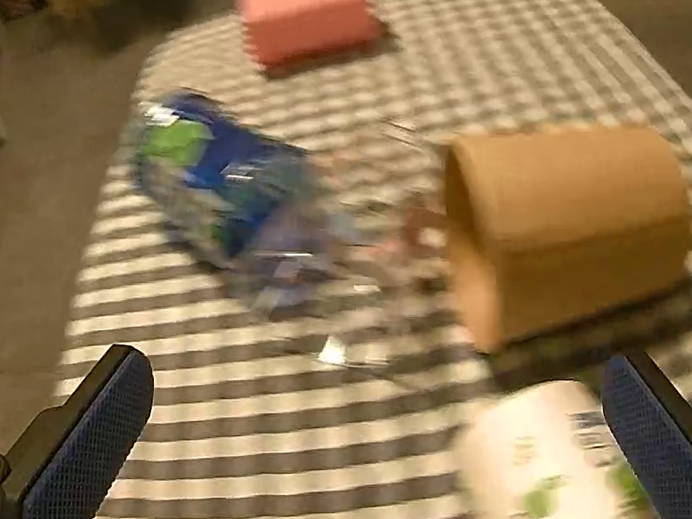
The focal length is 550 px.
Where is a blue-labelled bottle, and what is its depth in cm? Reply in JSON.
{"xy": [220, 183], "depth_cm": 23.4}
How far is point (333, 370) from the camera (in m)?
0.228
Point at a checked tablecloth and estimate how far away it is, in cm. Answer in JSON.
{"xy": [309, 477], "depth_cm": 19.5}
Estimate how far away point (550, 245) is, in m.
0.172
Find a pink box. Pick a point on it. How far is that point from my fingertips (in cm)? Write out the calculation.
Where the fingertips would meet: pixel (375, 338), depth ≈ 13.1 cm
Pink box: pixel (309, 19), depth ≈ 37.7 cm
Ahead = object depth − fingertip depth = 37.7 − 13.1 = 24.6 cm
Right of the fingertips ≈ -4.8 cm
Down from the fingertips ≈ -16.1 cm
Total distance = √(ahead² + right² + down²) = √(24.6² + (-4.8)² + (-16.1)²) = 29.8 cm
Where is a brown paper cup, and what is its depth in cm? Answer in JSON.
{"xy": [562, 232], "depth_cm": 17.3}
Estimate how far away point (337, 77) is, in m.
0.382
